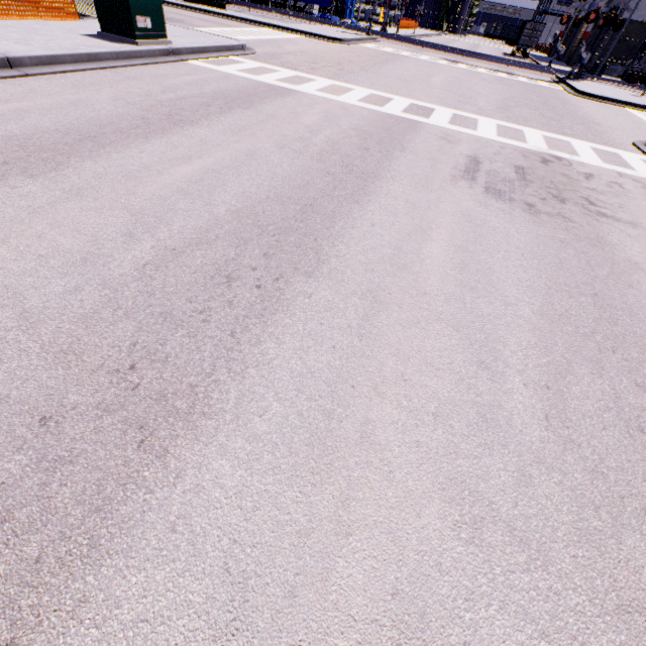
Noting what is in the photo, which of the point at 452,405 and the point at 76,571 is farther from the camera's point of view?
the point at 452,405

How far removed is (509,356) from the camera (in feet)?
9.64

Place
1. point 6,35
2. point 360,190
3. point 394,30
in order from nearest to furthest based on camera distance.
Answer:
point 360,190 < point 6,35 < point 394,30

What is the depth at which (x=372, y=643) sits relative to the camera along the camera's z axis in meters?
1.49

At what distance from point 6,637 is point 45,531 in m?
0.38

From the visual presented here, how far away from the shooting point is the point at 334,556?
5.58 feet

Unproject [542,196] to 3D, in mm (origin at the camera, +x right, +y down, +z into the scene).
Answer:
(4150, -2394, 6105)

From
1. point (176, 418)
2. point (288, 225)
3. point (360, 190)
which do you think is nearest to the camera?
point (176, 418)

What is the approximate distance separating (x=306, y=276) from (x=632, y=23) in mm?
60501

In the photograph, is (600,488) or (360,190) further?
(360,190)

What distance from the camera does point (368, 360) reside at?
268cm

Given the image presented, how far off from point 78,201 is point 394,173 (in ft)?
15.8

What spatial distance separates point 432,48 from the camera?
2862cm

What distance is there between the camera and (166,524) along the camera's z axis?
170 cm

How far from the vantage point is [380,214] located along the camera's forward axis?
461 centimetres

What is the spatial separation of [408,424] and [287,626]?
1.32 m

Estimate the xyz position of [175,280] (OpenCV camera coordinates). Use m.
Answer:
(-1.39, -0.40, 3.04)

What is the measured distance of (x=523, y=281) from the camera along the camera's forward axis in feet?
12.8

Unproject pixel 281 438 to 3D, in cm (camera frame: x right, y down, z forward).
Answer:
(-27, 75, 211)

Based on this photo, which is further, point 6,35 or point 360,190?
point 6,35

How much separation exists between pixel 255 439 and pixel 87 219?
3198 mm

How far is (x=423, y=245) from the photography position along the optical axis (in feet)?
13.6

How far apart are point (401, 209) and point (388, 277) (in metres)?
1.80
